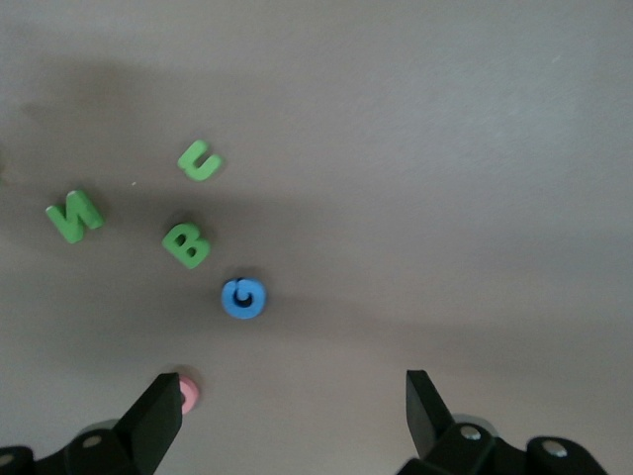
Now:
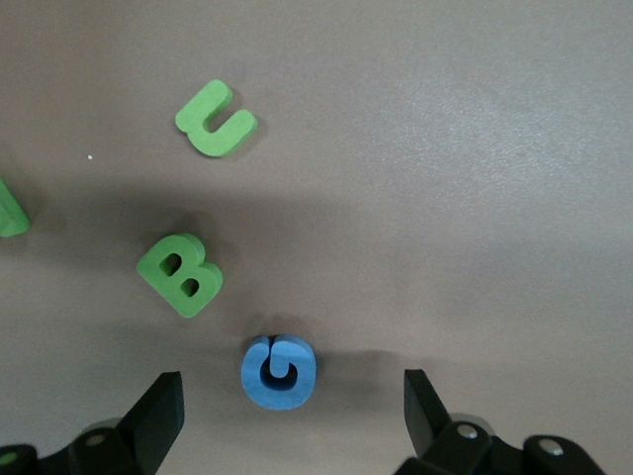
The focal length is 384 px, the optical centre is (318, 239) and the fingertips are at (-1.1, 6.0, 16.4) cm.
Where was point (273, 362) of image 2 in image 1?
[239, 292]
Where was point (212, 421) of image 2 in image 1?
[205, 327]
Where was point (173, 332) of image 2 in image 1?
[183, 278]
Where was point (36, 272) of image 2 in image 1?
[107, 248]
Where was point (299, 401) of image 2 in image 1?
[254, 313]
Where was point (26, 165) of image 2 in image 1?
[99, 189]
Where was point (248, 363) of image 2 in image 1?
[225, 292]
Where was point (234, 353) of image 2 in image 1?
[218, 288]
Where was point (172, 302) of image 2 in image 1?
[181, 260]
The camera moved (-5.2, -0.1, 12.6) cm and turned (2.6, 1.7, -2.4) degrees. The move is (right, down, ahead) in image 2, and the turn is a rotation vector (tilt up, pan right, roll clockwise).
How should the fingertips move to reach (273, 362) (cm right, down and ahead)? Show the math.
Match in image 1: (239, 292)
Lens distortion: small
Corrected for the turn = (239, 292) rotated by (-2.6, -1.7, 2.4) degrees = (224, 307)
Parallax in y = 307 − 362 = -55 px
Pixels from centre = 307 − 239 = 68 px
Depth = (focal length × move down − pixels from centre × move ahead) / parallax = (384 × (-0.1) − 68 × 12.6) / (-55) = (-38.4 − 856.8) / (-55) = -895.2 / (-55) = 16.3 cm
Right of the camera = (x − centre x) × depth / focal length = (273 − 318) × 16.3 / 384 = -1.9 cm
Down from the camera = (y − centre y) × depth / focal length = (362 − 239) × 16.3 / 384 = 5.2 cm
From the fingertips = (right, down, depth) − fingertips = (-1.9, 5.2, 16.3) − (-1.1, 6.0, 16.4) = (-0.8, -0.8, -0.1) cm
Would closing now pinch that exact spot? yes
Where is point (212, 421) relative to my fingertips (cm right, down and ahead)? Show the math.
Match in image 1: (205, 327)
Lens distortion: small
Corrected for the turn = (205, 327) rotated by (-2.6, -1.7, 2.4) degrees = (187, 341)
Parallax in y = 341 − 421 = -80 px
Pixels from centre = 341 − 239 = 102 px
Depth = (focal length × move down − pixels from centre × move ahead) / parallax = (384 × (-0.1) − 102 × 12.6) / (-80) = (-38.4 − 1285.2) / (-80) = -1323.6 / (-80) = 16.5 cm
Right of the camera = (x − centre x) × depth / focal length = (212 − 318) × 16.5 / 384 = -4.6 cm
Down from the camera = (y − centre y) × depth / focal length = (421 − 239) × 16.5 / 384 = 7.8 cm
From the fingertips = (right, down, depth) − fingertips = (-4.6, 7.8, 16.5) − (-1.1, 6.0, 16.4) = (-3.5, 1.8, 0.1) cm
Would closing now pinch that exact spot? no
